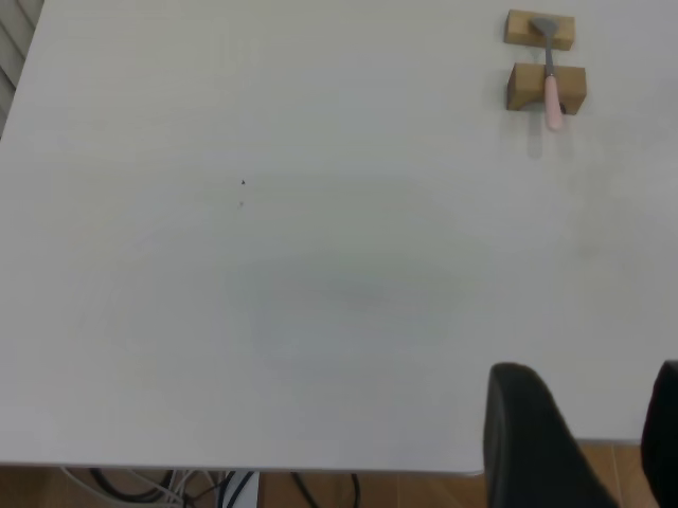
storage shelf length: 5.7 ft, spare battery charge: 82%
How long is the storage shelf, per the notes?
The storage shelf is 5.7 ft long.
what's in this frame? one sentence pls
A mostly bare white table seen from above, with a pink-handled utensil resting across two brown blocks near the top right, black gripper fingers at the lower right and some cables below the table's edge.
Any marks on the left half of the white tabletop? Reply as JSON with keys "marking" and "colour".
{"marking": "small specks", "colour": "dark"}
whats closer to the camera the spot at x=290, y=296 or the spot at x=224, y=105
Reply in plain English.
Pretty sure it's the spot at x=290, y=296.
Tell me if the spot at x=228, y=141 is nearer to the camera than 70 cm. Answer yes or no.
yes
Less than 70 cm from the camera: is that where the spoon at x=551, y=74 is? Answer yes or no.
yes
